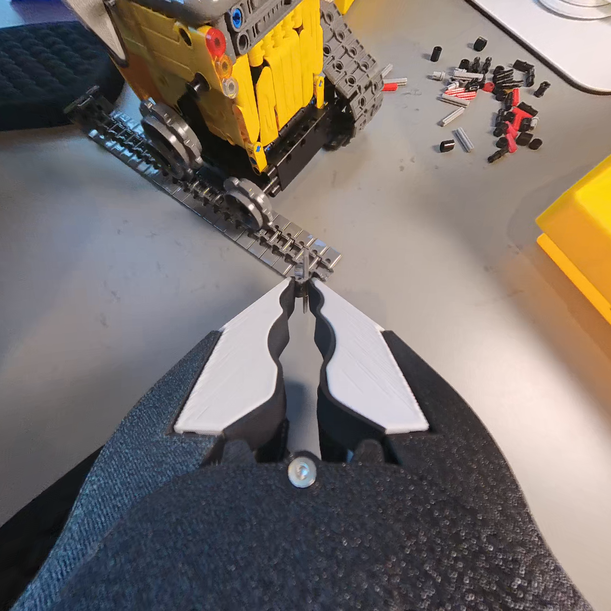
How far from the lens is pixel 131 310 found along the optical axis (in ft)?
0.611

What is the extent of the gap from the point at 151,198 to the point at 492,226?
26.8 cm

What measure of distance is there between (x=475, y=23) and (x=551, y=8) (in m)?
0.064

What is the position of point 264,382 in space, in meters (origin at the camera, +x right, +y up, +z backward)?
(-0.012, -0.022, -0.075)

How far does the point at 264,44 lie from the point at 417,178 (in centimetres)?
13.7

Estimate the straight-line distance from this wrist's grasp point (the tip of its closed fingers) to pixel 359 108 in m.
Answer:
0.134

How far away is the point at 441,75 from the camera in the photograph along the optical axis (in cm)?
22.8

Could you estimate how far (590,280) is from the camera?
142 millimetres

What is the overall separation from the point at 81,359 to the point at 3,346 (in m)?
0.062

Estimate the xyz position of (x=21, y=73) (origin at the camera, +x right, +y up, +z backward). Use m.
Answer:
(-0.269, 0.220, -0.243)

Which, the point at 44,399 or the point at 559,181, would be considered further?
the point at 559,181

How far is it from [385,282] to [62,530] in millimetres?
228

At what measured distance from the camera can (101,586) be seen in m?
0.038

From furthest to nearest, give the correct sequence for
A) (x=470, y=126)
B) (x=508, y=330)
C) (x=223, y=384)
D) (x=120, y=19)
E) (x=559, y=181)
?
(x=470, y=126) → (x=559, y=181) → (x=508, y=330) → (x=120, y=19) → (x=223, y=384)

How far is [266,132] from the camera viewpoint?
15.4 cm

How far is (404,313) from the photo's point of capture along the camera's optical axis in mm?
173

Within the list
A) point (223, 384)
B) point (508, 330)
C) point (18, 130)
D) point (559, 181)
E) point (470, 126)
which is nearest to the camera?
point (223, 384)

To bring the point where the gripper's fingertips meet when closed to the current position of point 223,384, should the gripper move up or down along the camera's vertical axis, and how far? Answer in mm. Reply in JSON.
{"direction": "down", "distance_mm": 37}

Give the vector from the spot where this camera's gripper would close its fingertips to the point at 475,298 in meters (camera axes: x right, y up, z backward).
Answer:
(0.114, -0.010, -0.019)

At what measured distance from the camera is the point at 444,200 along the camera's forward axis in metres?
0.196

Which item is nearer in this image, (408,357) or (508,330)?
(408,357)

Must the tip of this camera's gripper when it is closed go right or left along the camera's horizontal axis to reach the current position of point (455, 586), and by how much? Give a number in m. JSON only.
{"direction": "right", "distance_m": 0.023}

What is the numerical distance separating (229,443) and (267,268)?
14.3cm

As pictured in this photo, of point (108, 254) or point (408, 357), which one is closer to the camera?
point (408, 357)

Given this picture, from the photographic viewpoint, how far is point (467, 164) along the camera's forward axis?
0.669 ft

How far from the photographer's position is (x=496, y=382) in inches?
6.14

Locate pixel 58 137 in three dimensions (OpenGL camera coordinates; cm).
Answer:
(-23.4, 15.9, -24.3)
